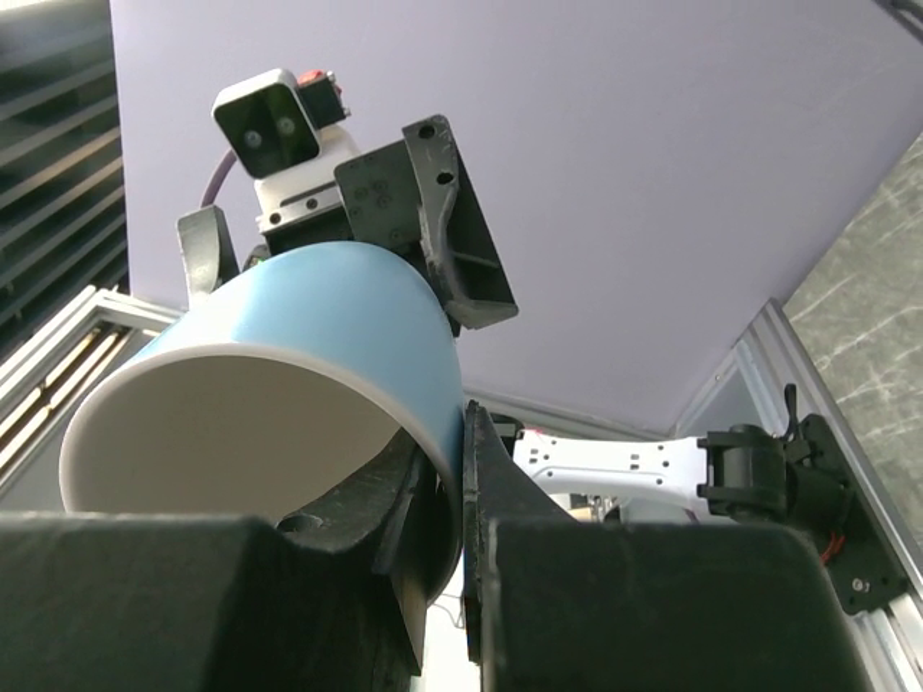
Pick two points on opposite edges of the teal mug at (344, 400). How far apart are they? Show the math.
Physical span ~ 6.6 cm
Edge pixels: (130, 360), (462, 422)
Span in the image = sqrt((462 - 130)**2 + (422 - 360)**2) = 338 px
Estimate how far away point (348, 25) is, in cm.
59.3
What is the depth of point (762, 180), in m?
0.653
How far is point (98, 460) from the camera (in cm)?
11.6
